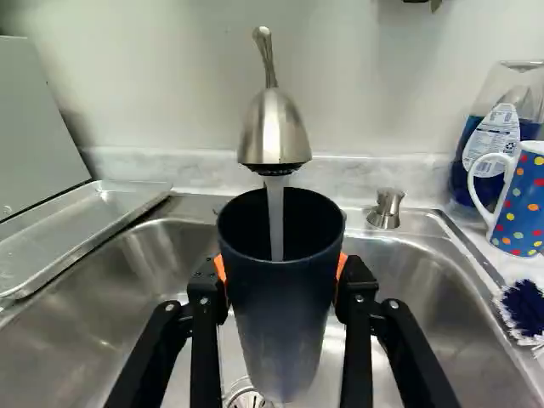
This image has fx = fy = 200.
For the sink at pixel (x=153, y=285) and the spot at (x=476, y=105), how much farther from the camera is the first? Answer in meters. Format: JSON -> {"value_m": 0.083}
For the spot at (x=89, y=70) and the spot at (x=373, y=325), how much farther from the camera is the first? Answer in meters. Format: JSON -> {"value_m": 0.306}
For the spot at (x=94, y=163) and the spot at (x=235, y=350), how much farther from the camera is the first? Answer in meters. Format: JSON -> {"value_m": 0.149}
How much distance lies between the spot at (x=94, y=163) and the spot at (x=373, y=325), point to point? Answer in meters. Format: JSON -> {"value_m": 0.685}
